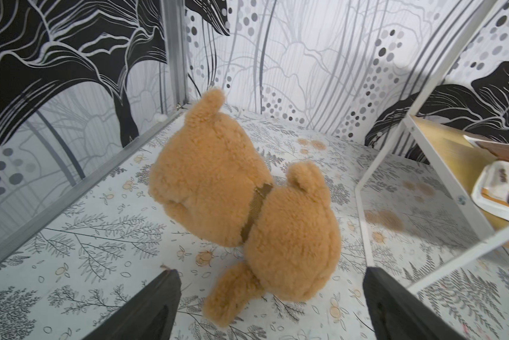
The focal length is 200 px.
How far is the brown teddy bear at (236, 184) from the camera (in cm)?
19.5
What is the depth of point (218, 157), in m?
0.209
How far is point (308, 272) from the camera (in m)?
0.194
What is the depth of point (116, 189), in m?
0.301
